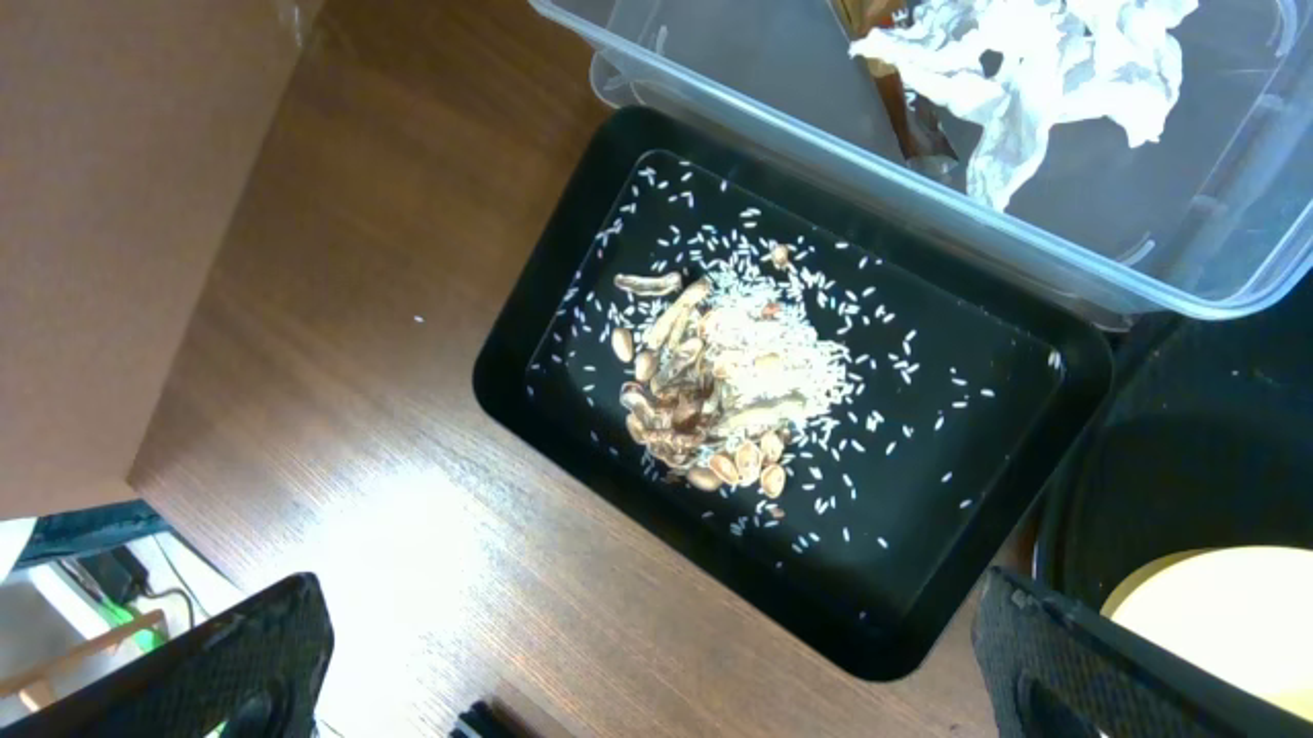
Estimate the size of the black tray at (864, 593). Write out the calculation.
Actual span ≈ 28.2 cm
Opposite edges: (553, 218), (1012, 527)
Span in the image = √((1012 − 553)² + (527 − 218)²) = 553 px
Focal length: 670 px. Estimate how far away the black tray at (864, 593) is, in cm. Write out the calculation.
Depth = focal length × actual span / span in the image = 670 × 28.2 / 553 = 34.2 cm
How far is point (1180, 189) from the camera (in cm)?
29.8
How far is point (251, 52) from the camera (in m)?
0.450
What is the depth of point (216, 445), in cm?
50.2
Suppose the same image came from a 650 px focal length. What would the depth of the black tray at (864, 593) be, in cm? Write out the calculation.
Depth = focal length × actual span / span in the image = 650 × 28.2 / 553 = 33.1 cm
